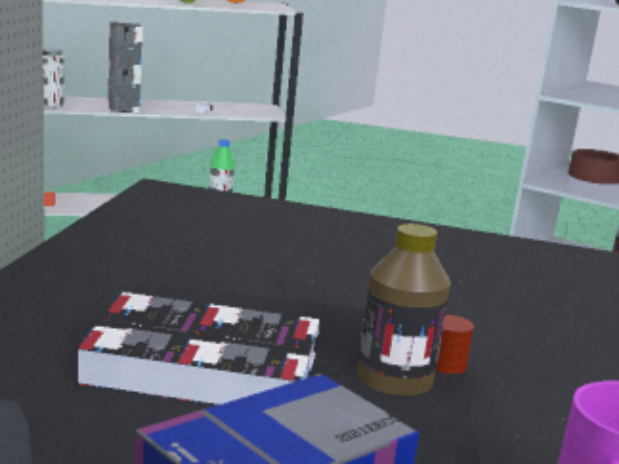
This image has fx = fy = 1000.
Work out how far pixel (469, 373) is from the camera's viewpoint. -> 842 mm from the camera.
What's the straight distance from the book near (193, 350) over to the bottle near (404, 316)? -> I'd say 163 mm.
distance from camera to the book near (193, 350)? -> The book near (193, 350) sits about 758 mm away.
